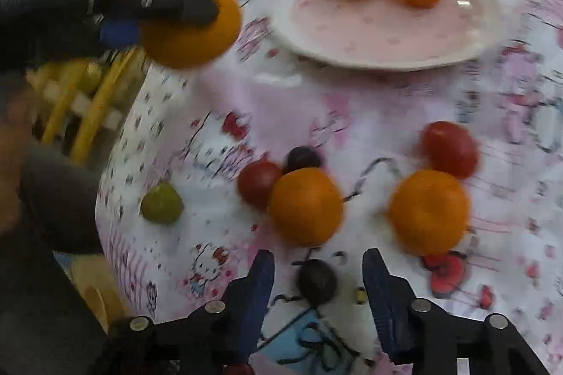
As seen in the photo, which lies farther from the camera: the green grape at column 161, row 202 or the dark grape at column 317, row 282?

the green grape

